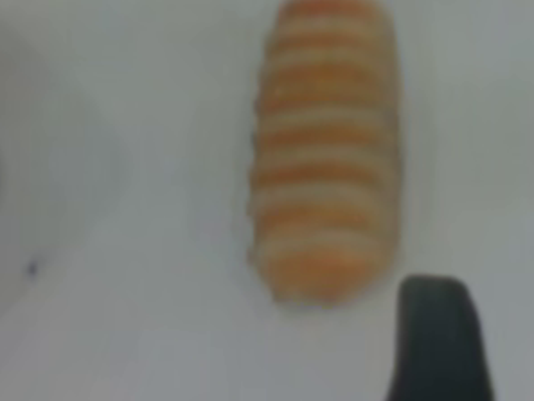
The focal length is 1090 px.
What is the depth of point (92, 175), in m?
0.52
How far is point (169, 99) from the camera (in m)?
0.53
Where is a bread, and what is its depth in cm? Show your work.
Location: (328, 166)
Edge pixels: (256, 146), (398, 146)
Span in pixels = 398 - 256 = 142 px
Actual span ≈ 6.0 cm
Distance from the camera = focal length * actual span / span in pixels = 1090 * 6.0 / 142 = 46.1 cm
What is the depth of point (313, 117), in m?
0.46
